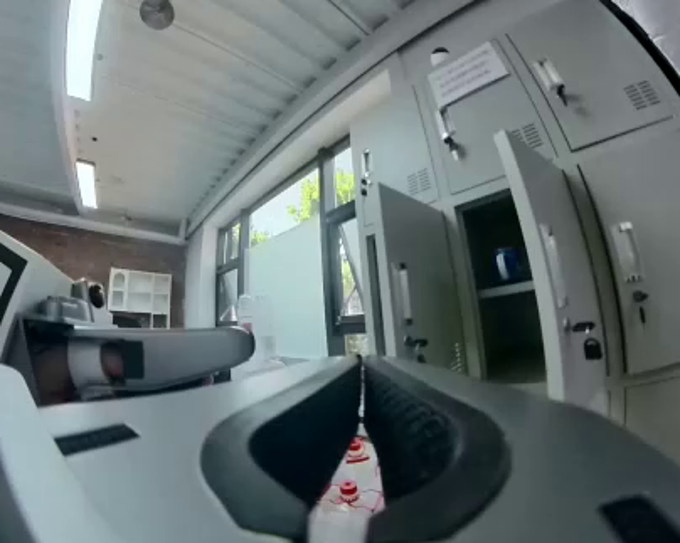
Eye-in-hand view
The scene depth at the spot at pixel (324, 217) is 2.04 m.
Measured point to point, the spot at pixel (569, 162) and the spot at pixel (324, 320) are 1.95 m apart.
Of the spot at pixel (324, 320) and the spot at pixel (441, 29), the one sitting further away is the spot at pixel (324, 320).
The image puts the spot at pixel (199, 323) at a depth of 3.60 m.
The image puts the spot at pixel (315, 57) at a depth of 1.48 m.
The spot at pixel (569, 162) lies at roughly 0.36 m from the camera.
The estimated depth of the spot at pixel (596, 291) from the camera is 0.34 m.
